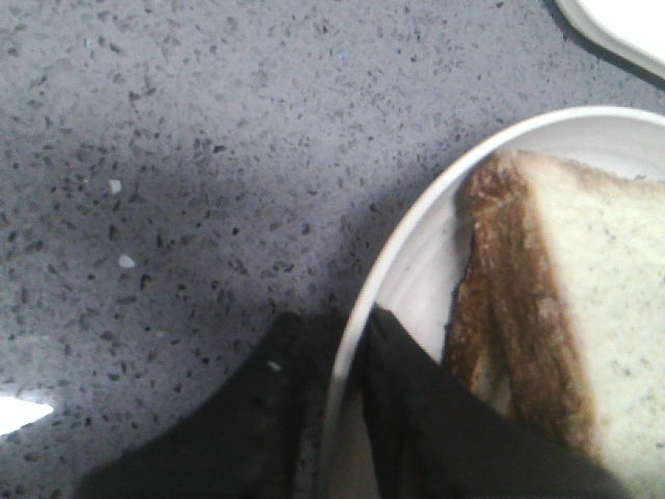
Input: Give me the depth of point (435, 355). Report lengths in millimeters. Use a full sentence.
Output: The distance from the camera to point (435, 355) is 132 millimeters.
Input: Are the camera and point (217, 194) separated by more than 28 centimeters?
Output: No.
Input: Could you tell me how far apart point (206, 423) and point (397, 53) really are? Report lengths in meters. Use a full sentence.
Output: distance from point (206, 423) to point (397, 53) is roughly 0.120 meters
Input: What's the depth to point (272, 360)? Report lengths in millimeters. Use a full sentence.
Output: The camera sees point (272, 360) at a depth of 90 millimeters.
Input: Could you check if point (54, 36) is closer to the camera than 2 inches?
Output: No.
